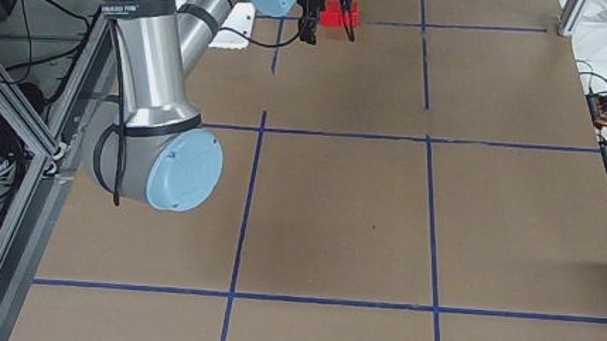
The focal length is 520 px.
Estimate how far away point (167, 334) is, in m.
0.981
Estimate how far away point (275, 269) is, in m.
1.053
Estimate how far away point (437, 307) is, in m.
1.006
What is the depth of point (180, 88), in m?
0.696
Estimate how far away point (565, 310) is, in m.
1.007
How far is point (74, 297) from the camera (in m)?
1.020
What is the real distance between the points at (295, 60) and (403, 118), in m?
0.339
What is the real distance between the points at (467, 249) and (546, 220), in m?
0.192
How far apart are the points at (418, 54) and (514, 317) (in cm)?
71.1
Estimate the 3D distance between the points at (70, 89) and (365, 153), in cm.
163.8
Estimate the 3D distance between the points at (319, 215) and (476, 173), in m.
0.371
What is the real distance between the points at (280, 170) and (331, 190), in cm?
12.8
